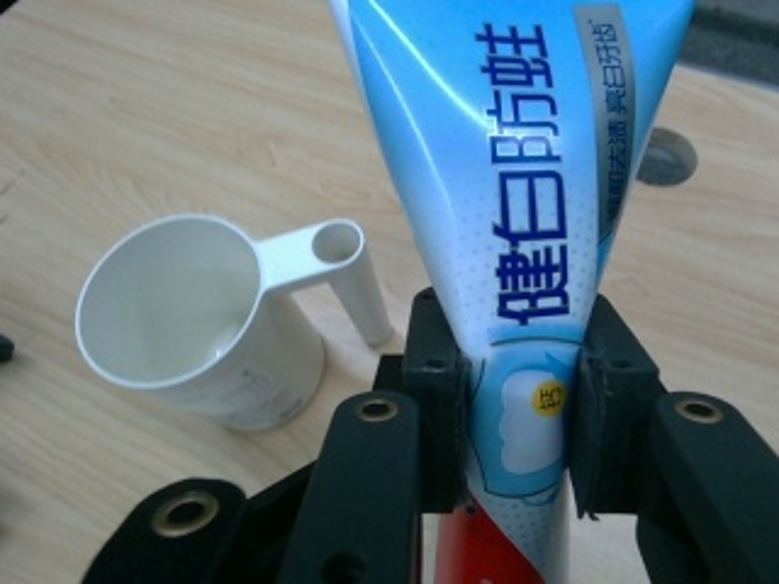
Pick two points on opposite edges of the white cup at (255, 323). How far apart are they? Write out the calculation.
Physical span ~ 13.6 cm
Opposite edges: (76, 317), (390, 328)
Span in pixels = sqrt((390 - 76)**2 + (328 - 317)**2) = 314 px
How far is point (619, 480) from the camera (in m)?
0.079
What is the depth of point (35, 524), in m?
0.273
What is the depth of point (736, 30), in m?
1.241
